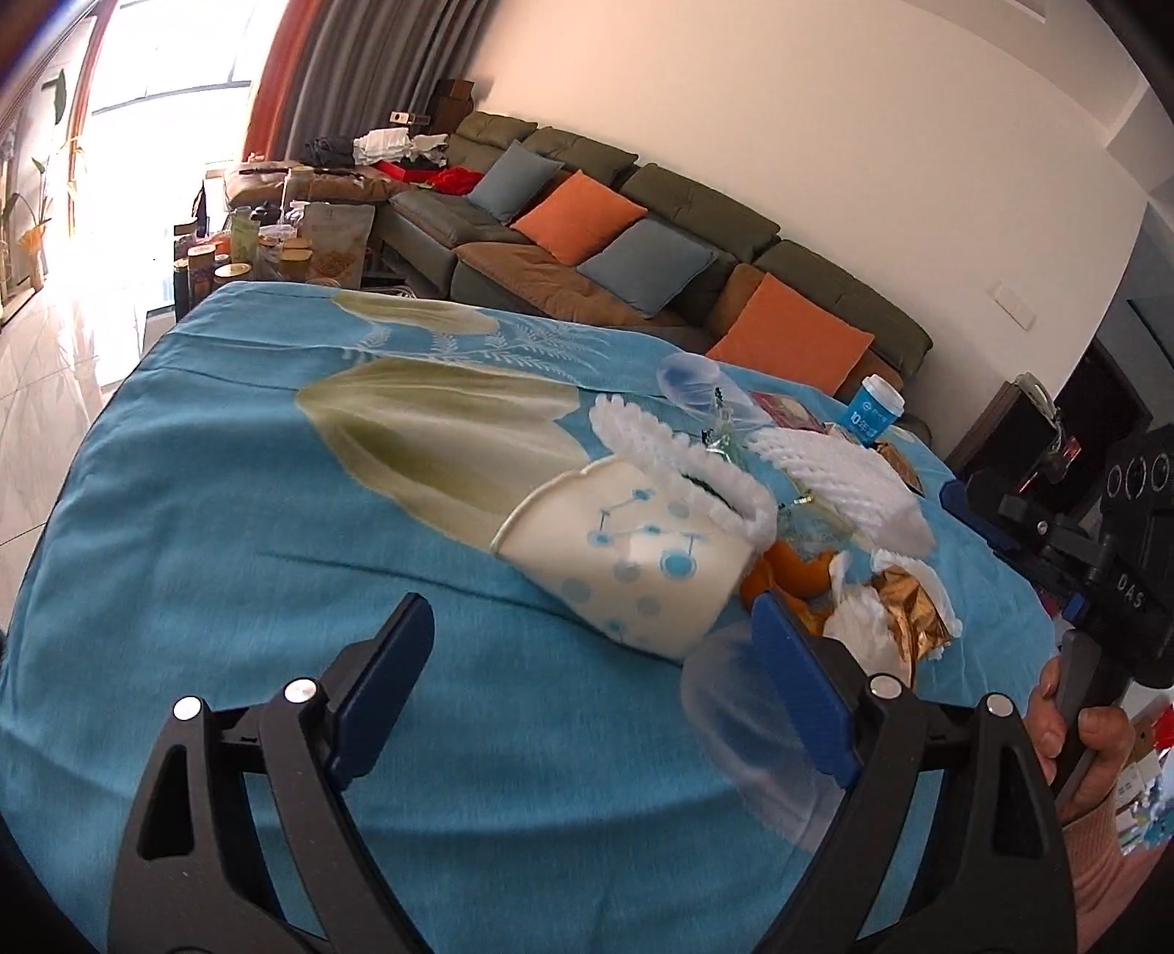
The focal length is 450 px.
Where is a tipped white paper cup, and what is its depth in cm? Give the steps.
Pixel: (632, 558)
Edge pixels: (533, 492), (717, 615)
Size in the image = √((717 - 533)² + (615 - 492)²) = 221 px
Physical size ≈ 7.8 cm
Distance from the camera = focal length × physical size / size in the image = 450 × 7.8 / 221 = 15.9 cm
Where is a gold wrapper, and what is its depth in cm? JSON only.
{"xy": [910, 616], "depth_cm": 19.3}
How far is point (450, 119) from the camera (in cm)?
225.6
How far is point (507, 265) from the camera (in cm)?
133.9
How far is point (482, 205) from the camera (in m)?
1.747
